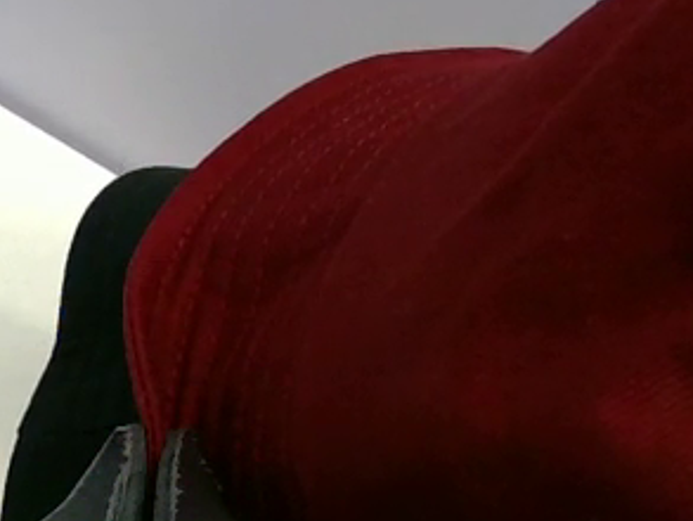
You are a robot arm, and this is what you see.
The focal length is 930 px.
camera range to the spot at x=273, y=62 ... 25 inches
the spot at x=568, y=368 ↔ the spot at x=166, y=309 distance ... 3 inches
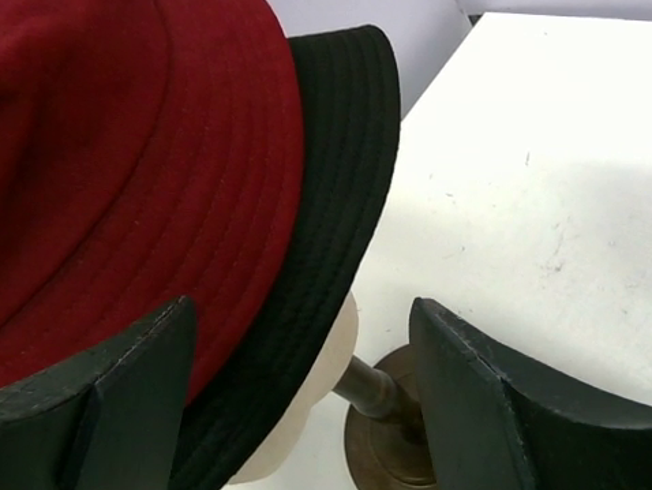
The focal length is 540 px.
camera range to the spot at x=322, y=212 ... 7 inches
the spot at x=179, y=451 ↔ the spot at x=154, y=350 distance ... 3 inches
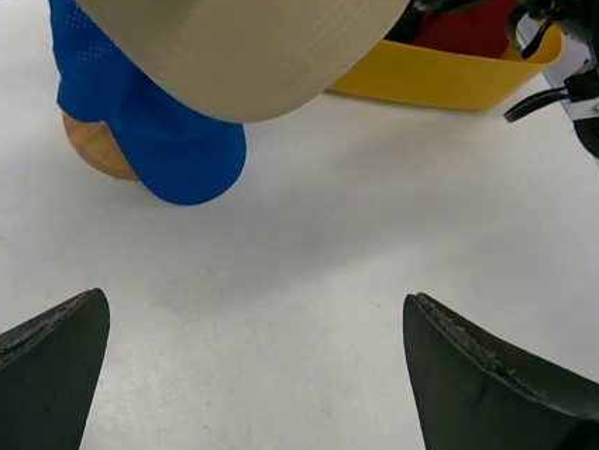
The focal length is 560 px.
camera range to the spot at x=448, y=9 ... 12 inches
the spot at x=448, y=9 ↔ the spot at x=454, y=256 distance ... 15 inches
